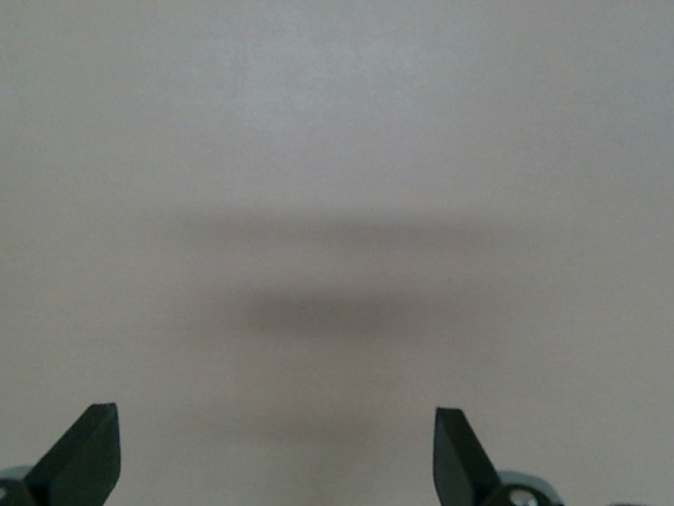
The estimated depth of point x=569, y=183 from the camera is 0.54 m.
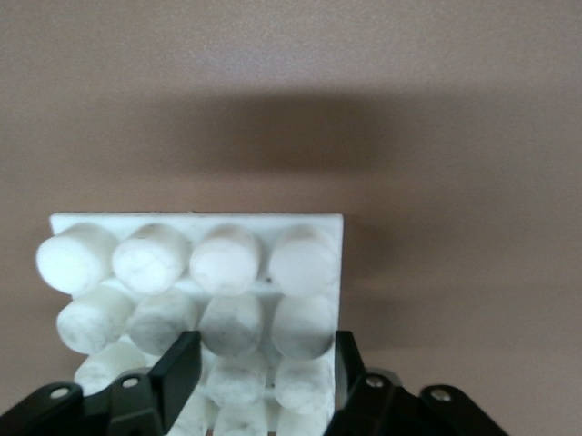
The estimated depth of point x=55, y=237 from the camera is 0.15 m.
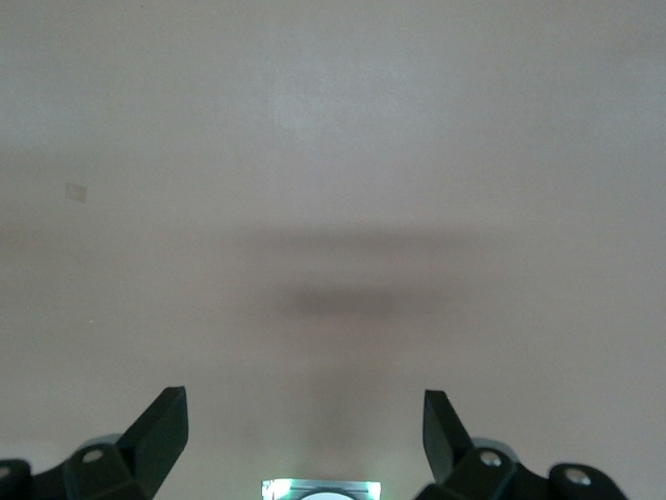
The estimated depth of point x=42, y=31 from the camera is 0.52 m.
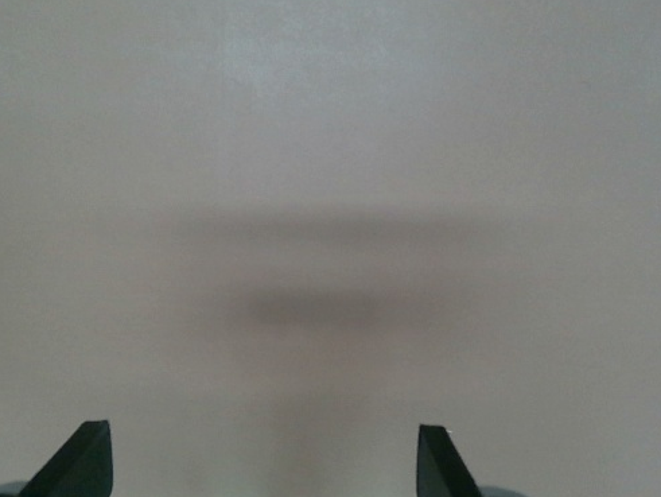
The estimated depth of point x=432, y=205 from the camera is 0.57 m.
